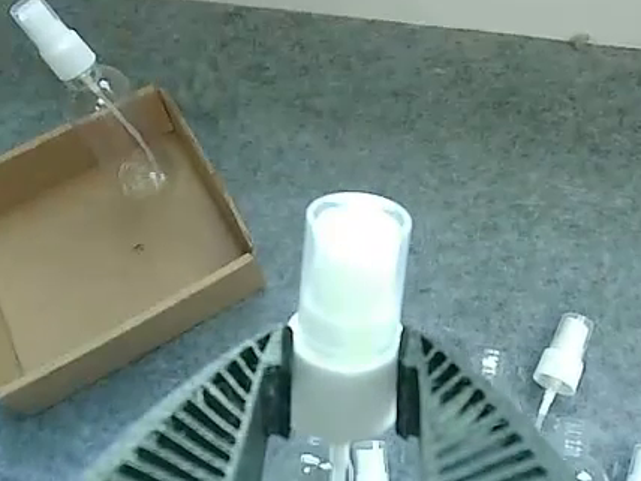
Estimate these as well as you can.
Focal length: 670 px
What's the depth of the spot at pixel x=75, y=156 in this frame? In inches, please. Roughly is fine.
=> 18 inches, roughly.
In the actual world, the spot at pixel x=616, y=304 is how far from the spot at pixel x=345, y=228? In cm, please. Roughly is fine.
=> Looks like 31 centimeters.
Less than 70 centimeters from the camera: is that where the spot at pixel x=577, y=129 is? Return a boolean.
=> true
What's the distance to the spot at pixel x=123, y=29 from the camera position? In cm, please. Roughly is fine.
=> 54 centimeters.
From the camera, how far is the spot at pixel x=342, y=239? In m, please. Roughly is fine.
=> 0.12 meters.
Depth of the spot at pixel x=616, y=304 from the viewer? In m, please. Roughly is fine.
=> The depth is 0.38 meters.
